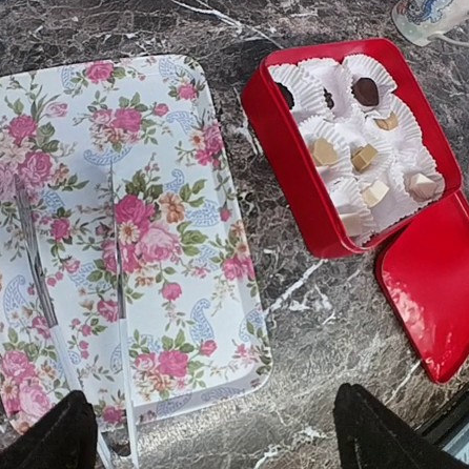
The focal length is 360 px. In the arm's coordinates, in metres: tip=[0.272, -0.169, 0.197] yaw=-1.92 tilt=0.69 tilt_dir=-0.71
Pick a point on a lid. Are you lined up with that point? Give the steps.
Lid: pixel (439, 280)
Where the gripper would land, going straight down: (149, 340)
Error right in the picture ~ 0.318 m
Error up in the picture ~ 0.037 m
Picture right, in the arm's axes = (cos(yaw), sin(yaw)) = (cos(-1.92), sin(-1.92)) = (-0.342, -0.940)
Picture up, in the arm's axes = (-sin(yaw), cos(yaw)) = (0.940, -0.342)
Move = error right * picture right + error up * picture up = 0.318 * (-0.342, -0.940) + 0.037 * (0.940, -0.342) = (-0.074, -0.312) m
Target = tip + move = (0.272, -0.169) + (-0.074, -0.312) = (0.198, -0.481) m
Distance to move = sqrt((-0.074)**2 + (-0.312)**2) = 0.321 m
Lined up (within 0.02 m)? 0.321 >= 0.02, so no
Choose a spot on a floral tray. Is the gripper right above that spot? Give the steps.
Floral tray: pixel (186, 143)
Where the gripper would land, going straight down: (149, 340)
Error right in the picture ~ 0.029 m
Error up in the picture ~ 0.161 m
Picture right, in the arm's axes = (cos(yaw), sin(yaw)) = (cos(-1.92), sin(-1.92)) = (-0.342, -0.940)
Picture up, in the arm's axes = (-sin(yaw), cos(yaw)) = (0.940, -0.342)
Move = error right * picture right + error up * picture up = 0.029 * (-0.342, -0.940) + 0.161 * (0.940, -0.342) = (0.141, -0.082) m
Target = tip + move = (0.272, -0.169) + (0.141, -0.082) = (0.413, -0.251) m
Distance to move = sqrt(0.141**2 + (-0.082)**2) = 0.163 m
Lined up (within 0.02 m)? 0.163 >= 0.02, so no
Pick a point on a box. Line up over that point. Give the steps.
Box: pixel (286, 164)
Where the gripper would land, going straight down: (149, 340)
Error right in the picture ~ 0.110 m
Error up in the picture ~ 0.141 m
Picture right, in the arm's axes = (cos(yaw), sin(yaw)) = (cos(-1.92), sin(-1.92)) = (-0.342, -0.940)
Picture up, in the arm's axes = (-sin(yaw), cos(yaw)) = (0.940, -0.342)
Move = error right * picture right + error up * picture up = 0.110 * (-0.342, -0.940) + 0.141 * (0.940, -0.342) = (0.095, -0.152) m
Target = tip + move = (0.272, -0.169) + (0.095, -0.152) = (0.367, -0.321) m
Distance to move = sqrt(0.095**2 + (-0.152)**2) = 0.179 m
Already lined up (within 0.02 m)? 0.179 >= 0.02, so no
